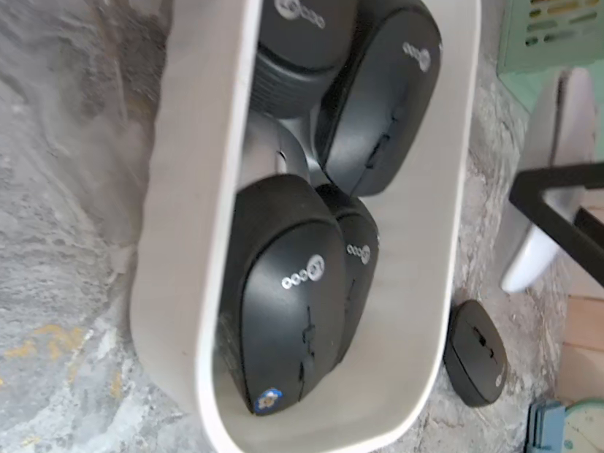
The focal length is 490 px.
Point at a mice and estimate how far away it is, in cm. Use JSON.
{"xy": [284, 270], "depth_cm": 17.8}
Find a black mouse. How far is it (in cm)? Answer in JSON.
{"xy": [376, 99], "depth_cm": 22.2}
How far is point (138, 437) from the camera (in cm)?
20.5
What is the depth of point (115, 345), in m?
0.195
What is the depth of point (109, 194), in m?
0.190
